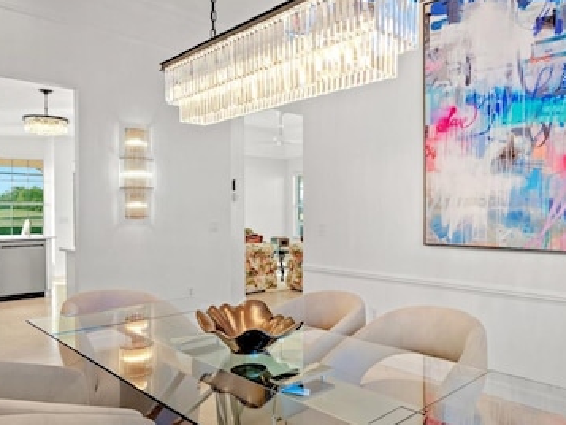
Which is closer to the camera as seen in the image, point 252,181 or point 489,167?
point 489,167

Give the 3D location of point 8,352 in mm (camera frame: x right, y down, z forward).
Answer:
(-2357, 1217, 4697)

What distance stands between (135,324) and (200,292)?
2.46 m

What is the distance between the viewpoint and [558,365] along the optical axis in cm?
287

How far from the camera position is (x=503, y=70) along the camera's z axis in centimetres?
301

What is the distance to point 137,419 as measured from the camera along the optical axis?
1604 mm

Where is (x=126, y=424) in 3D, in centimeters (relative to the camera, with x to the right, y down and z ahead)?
(-46, 62, 156)

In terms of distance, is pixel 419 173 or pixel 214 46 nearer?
pixel 214 46

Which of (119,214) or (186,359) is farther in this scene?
(119,214)

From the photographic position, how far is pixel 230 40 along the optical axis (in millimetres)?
2377

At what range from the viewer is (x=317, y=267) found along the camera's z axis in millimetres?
4474

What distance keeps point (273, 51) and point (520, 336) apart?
7.48 ft

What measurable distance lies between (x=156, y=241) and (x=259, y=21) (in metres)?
3.21

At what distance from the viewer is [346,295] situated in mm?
2948

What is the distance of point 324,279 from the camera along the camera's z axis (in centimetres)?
442

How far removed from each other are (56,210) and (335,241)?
7.53 m

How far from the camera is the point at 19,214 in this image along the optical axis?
10.5m

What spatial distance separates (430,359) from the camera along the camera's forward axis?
85.6 inches

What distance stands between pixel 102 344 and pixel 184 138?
10.1 feet

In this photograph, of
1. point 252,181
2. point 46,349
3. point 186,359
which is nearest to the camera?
point 186,359

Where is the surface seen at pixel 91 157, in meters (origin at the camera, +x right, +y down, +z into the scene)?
(-1.65, -0.48, 4.60)

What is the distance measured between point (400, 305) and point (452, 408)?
217cm

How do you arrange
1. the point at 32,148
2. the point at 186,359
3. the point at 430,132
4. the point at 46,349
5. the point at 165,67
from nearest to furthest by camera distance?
1. the point at 186,359
2. the point at 165,67
3. the point at 430,132
4. the point at 46,349
5. the point at 32,148
